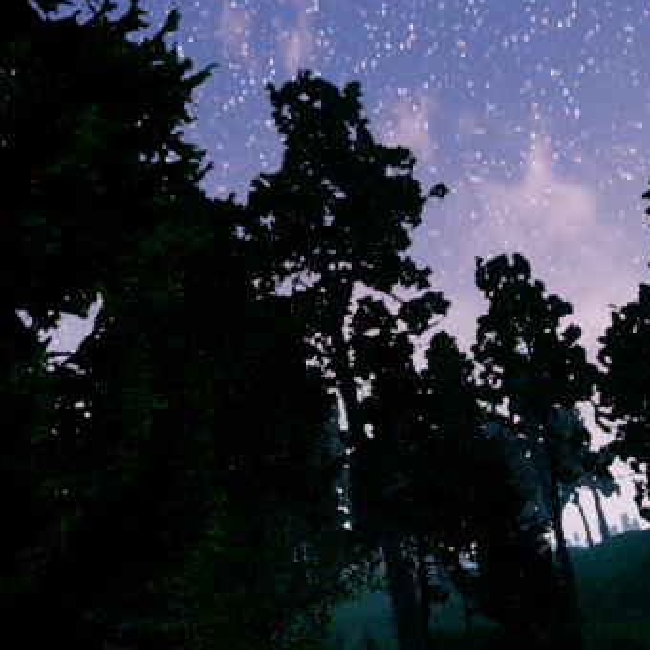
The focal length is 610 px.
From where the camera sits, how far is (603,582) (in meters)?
71.9

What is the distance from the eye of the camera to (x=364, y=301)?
46.8 m

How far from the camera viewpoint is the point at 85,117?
145 inches

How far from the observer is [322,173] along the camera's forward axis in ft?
193

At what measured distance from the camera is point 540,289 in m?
56.0

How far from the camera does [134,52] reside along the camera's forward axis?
256 inches

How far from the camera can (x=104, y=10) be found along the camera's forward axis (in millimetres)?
7839

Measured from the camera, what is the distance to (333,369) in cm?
3875

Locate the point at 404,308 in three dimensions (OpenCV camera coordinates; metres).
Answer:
(5.46, -1.40, 45.90)

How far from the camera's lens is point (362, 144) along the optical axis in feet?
172

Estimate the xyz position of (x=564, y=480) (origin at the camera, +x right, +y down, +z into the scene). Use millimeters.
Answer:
(19344, 12600, 54880)
